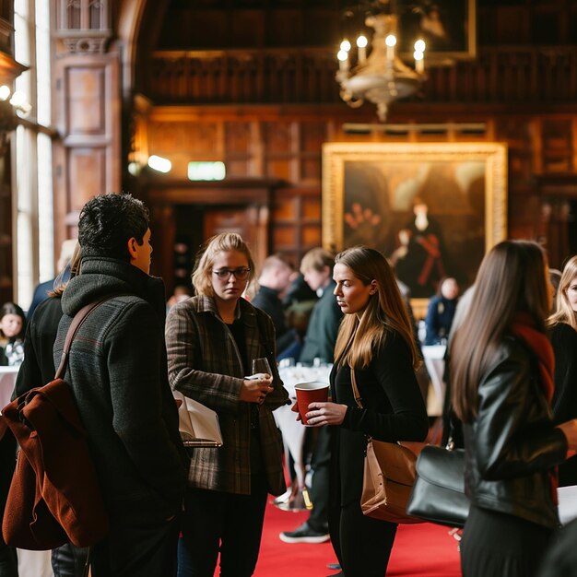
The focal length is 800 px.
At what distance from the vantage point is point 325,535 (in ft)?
16.2

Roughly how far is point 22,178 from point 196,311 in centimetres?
781

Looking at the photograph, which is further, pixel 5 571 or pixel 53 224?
pixel 53 224

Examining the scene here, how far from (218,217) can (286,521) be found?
7719 mm

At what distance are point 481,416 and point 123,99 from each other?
32.1ft

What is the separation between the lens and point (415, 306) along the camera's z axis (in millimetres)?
12289

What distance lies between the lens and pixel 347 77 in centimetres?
965

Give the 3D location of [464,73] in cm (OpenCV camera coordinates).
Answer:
(273, -334, 1239)

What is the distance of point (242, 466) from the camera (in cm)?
287

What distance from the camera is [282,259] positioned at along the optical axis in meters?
6.18

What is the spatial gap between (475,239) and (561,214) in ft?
4.40

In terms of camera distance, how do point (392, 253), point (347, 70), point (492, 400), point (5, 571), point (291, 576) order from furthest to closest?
point (392, 253) → point (347, 70) → point (291, 576) → point (5, 571) → point (492, 400)

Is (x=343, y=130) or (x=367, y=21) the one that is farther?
(x=343, y=130)

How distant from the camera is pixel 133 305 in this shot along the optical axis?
2248 mm

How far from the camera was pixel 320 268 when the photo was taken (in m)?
6.49

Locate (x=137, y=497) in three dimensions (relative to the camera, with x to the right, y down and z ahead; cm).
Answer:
(-43, 59, 227)

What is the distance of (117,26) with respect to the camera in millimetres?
10781

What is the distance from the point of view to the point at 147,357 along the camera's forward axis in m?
2.23

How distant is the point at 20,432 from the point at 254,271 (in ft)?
4.34

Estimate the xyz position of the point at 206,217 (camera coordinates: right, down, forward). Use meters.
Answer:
(-1.28, -1.12, 12.57)

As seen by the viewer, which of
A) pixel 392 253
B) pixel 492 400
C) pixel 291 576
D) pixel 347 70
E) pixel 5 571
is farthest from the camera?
pixel 392 253

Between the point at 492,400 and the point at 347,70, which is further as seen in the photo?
the point at 347,70

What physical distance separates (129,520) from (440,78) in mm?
11209
